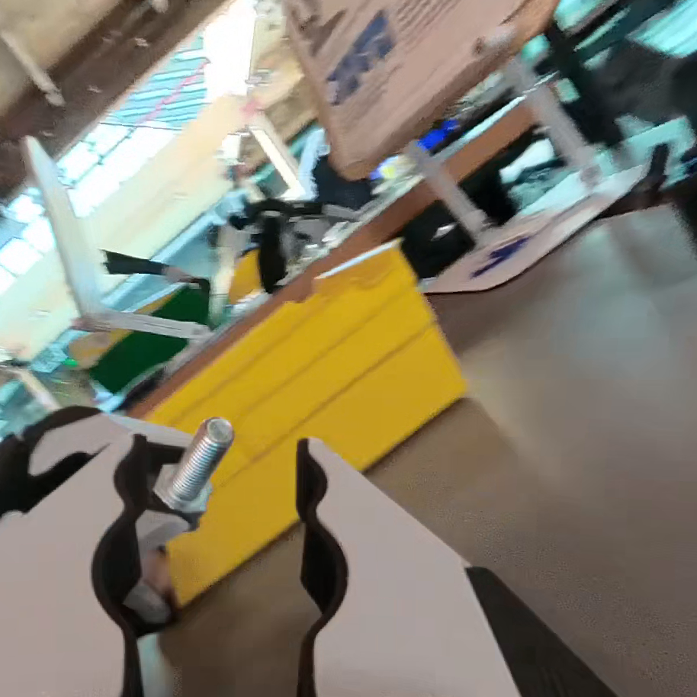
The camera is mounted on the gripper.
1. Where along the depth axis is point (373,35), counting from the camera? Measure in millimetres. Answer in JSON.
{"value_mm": 707}
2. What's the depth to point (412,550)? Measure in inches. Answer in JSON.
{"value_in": 3.8}
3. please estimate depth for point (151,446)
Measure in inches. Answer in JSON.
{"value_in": 7.0}
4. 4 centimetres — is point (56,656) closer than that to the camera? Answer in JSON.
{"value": false}
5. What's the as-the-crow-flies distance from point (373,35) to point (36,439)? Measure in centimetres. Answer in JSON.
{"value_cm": 58.5}
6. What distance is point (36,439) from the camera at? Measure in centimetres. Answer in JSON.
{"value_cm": 24.0}
